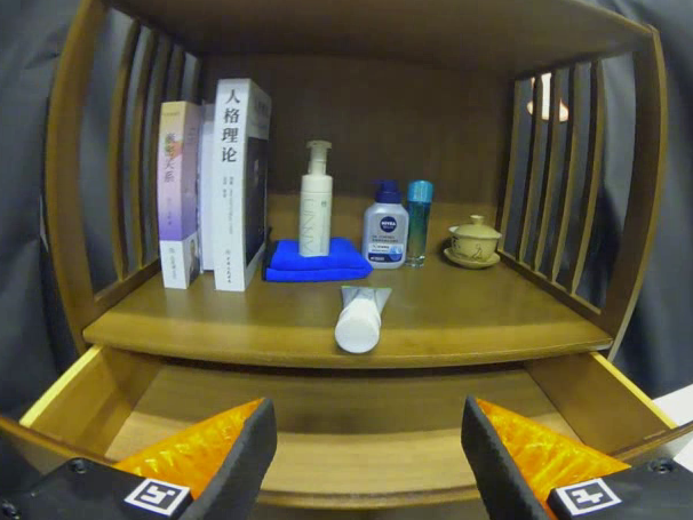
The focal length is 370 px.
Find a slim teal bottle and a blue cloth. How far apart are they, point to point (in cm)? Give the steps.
Slim teal bottle: at (421, 190), depth ≈ 52.5 cm
Blue cloth: at (340, 264), depth ≈ 47.7 cm
Difference across the image ≈ 16.3 cm
Depth difference = 52.5 − 47.7 = 4.8 cm
Total distance = √(difference across the image² + depth difference²) = √(16.3² + 4.8²) = 17.0 cm
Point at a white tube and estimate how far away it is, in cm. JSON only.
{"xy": [360, 321], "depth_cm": 29.0}
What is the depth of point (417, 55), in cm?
51.0
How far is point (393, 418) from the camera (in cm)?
36.9
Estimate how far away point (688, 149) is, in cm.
77.7
